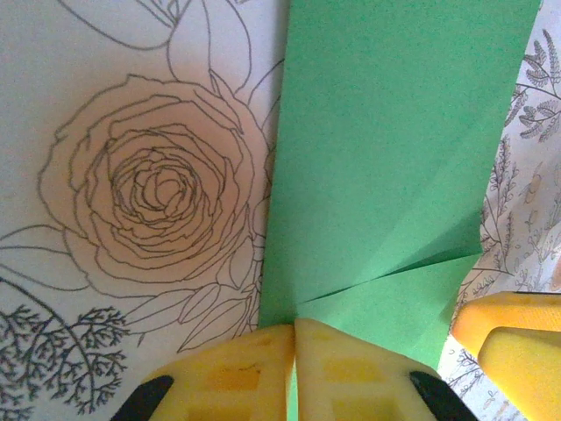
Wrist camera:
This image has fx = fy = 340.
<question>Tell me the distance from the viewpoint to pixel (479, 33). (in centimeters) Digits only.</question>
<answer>9.5</answer>
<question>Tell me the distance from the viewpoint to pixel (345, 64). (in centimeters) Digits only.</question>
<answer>7.4</answer>
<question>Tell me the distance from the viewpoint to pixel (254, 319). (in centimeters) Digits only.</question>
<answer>8.4</answer>
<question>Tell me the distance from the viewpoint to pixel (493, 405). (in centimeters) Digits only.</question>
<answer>22.8</answer>
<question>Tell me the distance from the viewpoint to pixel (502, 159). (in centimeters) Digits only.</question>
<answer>12.9</answer>
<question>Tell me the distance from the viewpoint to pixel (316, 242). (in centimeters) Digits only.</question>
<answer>8.6</answer>
